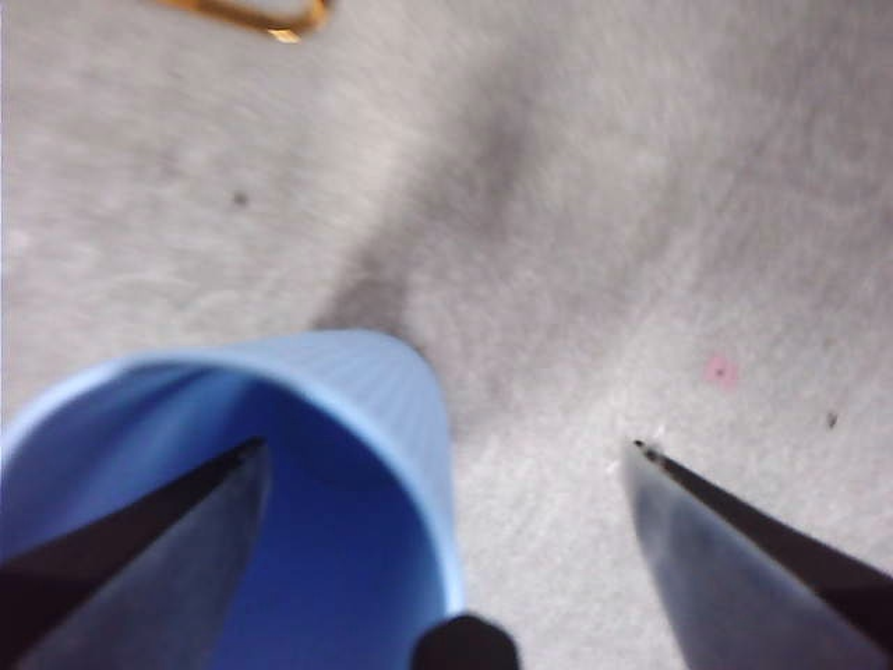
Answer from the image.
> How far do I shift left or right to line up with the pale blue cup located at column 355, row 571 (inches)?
1.1 in to the left or so.
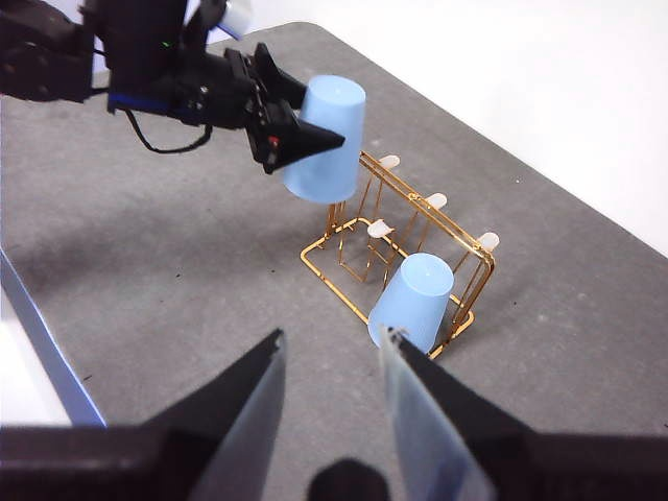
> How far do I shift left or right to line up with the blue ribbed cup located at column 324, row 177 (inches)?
0.7 in to the left or so.
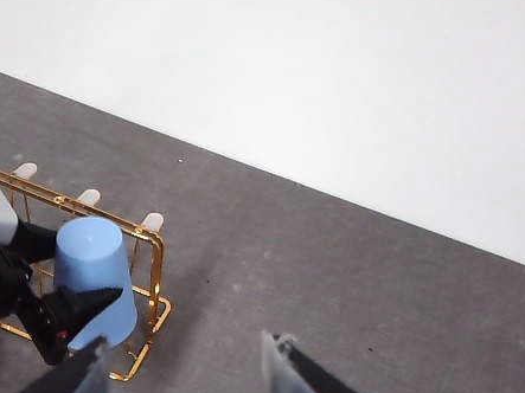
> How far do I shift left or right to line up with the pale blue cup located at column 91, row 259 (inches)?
3.0 in to the left or so.
